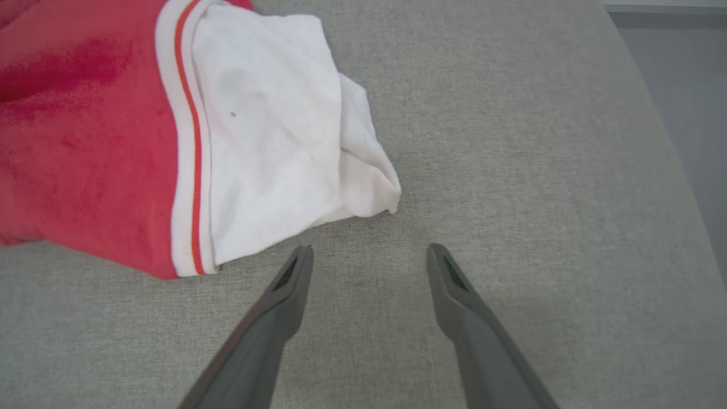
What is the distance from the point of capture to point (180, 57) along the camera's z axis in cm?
12.6

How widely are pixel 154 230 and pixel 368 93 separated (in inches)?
5.23

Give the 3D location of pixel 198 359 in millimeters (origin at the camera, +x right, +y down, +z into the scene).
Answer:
(-78, 74, 130)

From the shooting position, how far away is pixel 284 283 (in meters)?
0.088

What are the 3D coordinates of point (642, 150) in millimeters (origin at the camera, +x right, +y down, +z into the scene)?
(173, -33, 167)

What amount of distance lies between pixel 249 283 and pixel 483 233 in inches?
4.78

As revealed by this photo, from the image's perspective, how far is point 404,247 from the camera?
0.466ft

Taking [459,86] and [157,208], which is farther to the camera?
[459,86]

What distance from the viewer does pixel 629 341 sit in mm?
134

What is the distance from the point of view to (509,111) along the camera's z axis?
0.551ft

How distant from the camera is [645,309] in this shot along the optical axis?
0.138m

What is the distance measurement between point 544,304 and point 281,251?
0.134 metres

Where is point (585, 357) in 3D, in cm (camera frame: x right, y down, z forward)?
(10.9, 7.5, 13.2)

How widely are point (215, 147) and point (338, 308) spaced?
0.095 meters

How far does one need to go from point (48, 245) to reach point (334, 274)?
6.05 inches

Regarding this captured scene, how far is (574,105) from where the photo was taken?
0.173 m

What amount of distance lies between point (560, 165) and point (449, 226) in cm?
7.8

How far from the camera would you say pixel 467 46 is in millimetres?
183

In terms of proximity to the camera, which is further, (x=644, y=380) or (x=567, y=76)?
(x=567, y=76)

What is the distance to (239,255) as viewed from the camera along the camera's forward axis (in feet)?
0.437
